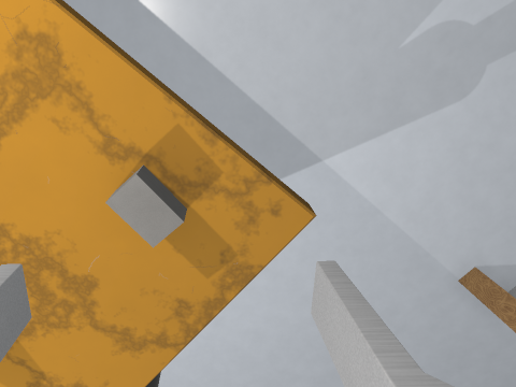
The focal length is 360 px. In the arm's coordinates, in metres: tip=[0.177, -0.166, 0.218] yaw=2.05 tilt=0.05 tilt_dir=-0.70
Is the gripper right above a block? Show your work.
Block: at (147, 206)
Spot straight below the gripper: (198, 165)
Error right in the picture ≈ -0.034 m
Error up in the picture ≈ -0.024 m
Picture right, in the arm's axes = (cos(yaw), sin(yaw)) = (cos(2.05), sin(2.05)) = (-0.461, 0.887)
Picture up, in the arm's axes = (-sin(yaw), cos(yaw)) = (-0.887, -0.461)
Move = error right × picture right + error up × picture up = -0.034 × (-0.461, 0.887) + (-0.024) × (-0.887, -0.461) = (0.037, -0.019) m
Goal = tip + move = (0.177, -0.166) + (0.037, -0.019) = (0.214, -0.185) m
Distance to move = √(0.037² + (-0.019)²) = 0.042 m
Lined up (within 0.02 m)? 0.042 ≥ 0.02, so no
